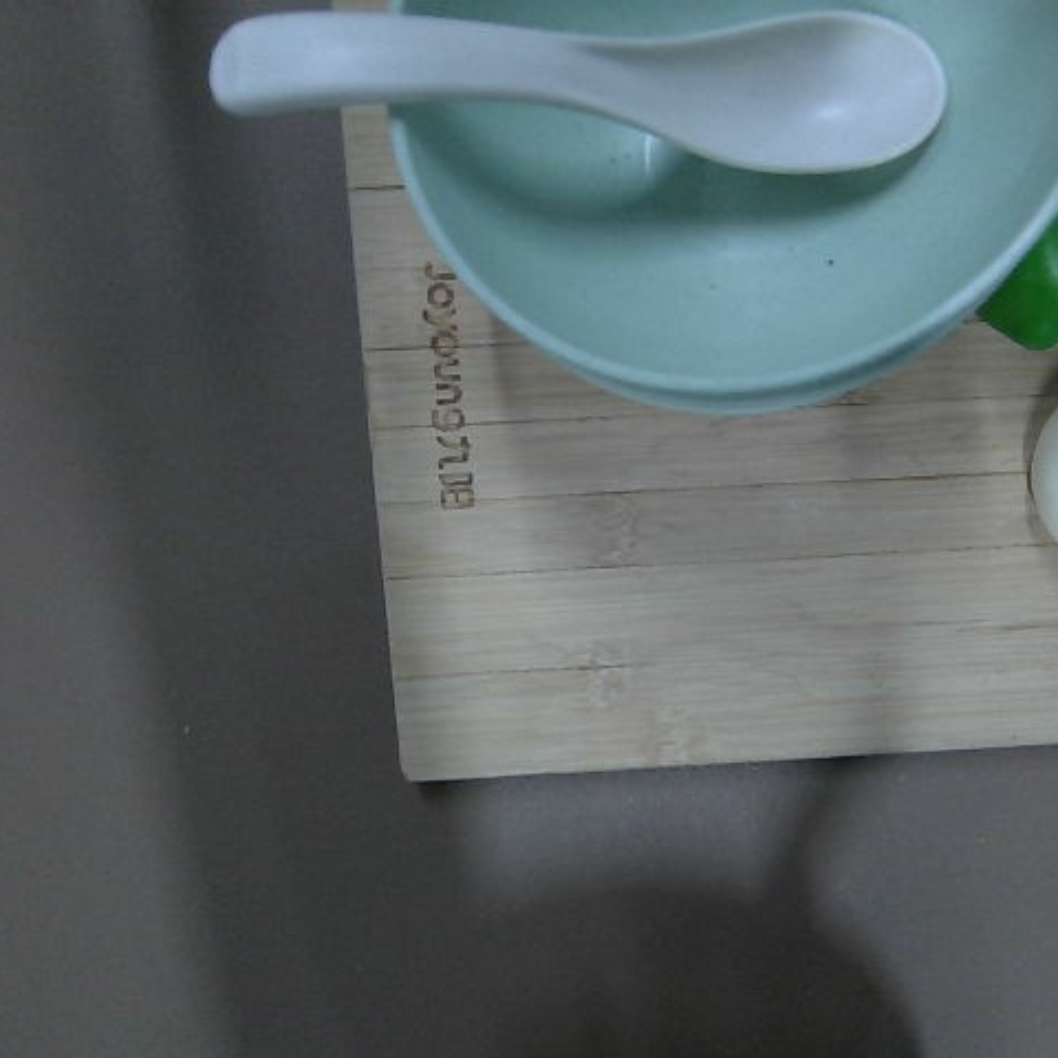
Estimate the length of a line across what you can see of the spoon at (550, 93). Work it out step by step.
Actual span ≈ 15.0 cm
Endpoints: (214, 95), (944, 92)
Apparent span = √((944 - 214)² + (95 - 92)²) = 730 px
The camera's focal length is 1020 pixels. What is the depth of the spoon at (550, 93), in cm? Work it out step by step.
Distance from the camera = focal length × actual span / apparent span = 1020 × 15.0 / 730 = 21.0 cm
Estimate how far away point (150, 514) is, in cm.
31.0
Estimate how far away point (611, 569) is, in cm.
30.4
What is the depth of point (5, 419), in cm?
30.6
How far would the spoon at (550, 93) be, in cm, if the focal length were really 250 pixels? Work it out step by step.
Distance from the camera = focal length × actual span / apparent span = 250 × 15.0 / 730 = 5.1 cm
